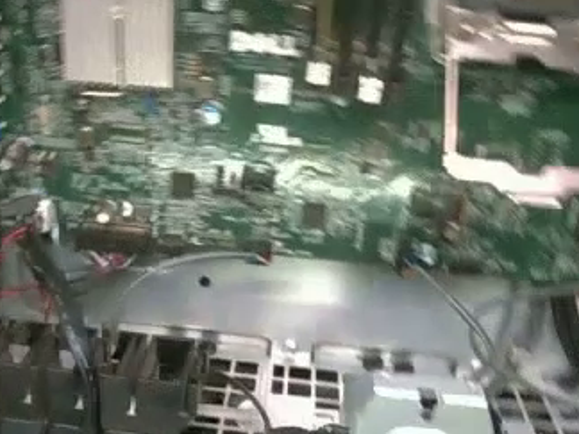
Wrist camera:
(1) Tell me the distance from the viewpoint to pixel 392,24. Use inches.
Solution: It's 10.8in away.
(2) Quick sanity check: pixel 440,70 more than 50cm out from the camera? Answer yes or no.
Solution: no
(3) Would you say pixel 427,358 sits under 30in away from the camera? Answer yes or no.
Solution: yes
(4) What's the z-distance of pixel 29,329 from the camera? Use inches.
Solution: That's 11.1in.
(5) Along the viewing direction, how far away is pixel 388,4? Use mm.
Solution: Somewhere near 271mm.
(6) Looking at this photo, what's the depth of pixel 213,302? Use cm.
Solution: It's 34.4cm away.
